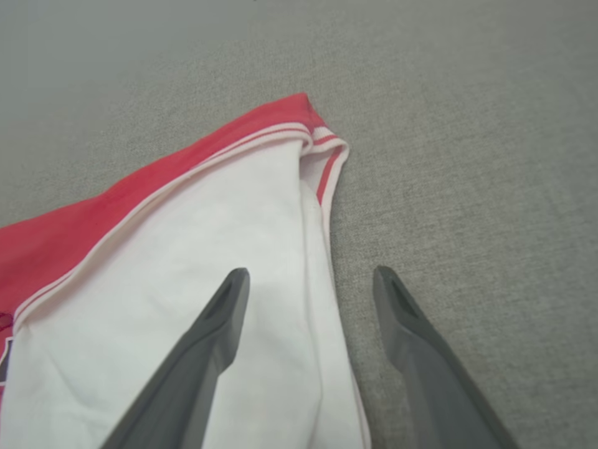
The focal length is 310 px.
**Question:** Length of the straight line joining the spot at pixel 155,63 and the white sleeve located at 189,261?
A: 186.3 centimeters
B: 93.2 centimeters
C: 23.3 centimeters
D: 46.7 centimeters
**Answer:** C: 23.3 centimeters

**Question:** How far from the spot at pixel 433,82 is the spot at pixel 513,393?
A: 123.3 centimeters
B: 13.5 centimeters
C: 28.1 centimeters
D: 58.9 centimeters
**Answer:** B: 13.5 centimeters

**Question:** If you measured from the camera, would the spot at pixel 12,389 or the spot at pixel 513,393 be closer?
A: the spot at pixel 513,393
B: the spot at pixel 12,389
**Answer:** A: the spot at pixel 513,393

**Question:** From the camera, how far is the white sleeve located at 189,261?
A: 53.0 centimeters
B: 26.3 centimeters
C: 13.0 centimeters
**Answer:** C: 13.0 centimeters

**Question:** Which object has the greater depth, the spot at pixel 155,63 or the spot at pixel 433,82?
A: the spot at pixel 155,63
B: the spot at pixel 433,82
**Answer:** A: the spot at pixel 155,63

**Question:** Report the depth value at the spot at pixel 12,299.
A: 8.7 centimeters
B: 4.7 centimeters
C: 2.6 centimeters
D: 16.0 centimeters
**Answer:** D: 16.0 centimeters

